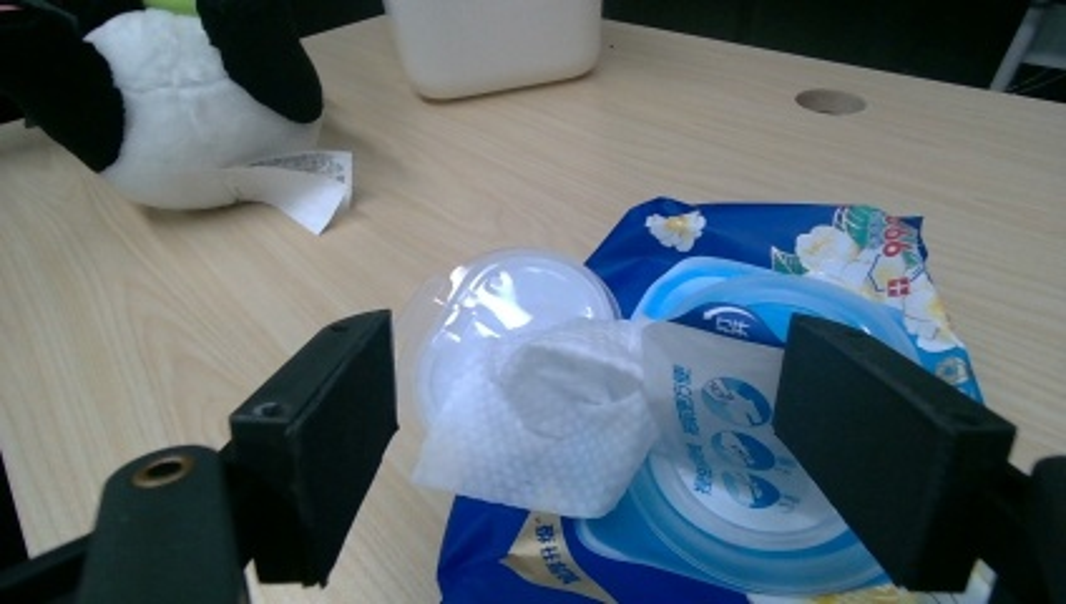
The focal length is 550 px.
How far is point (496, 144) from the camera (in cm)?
39.7
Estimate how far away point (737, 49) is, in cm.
51.6
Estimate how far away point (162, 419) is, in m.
0.227
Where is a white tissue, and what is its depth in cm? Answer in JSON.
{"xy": [541, 431], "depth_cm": 15.0}
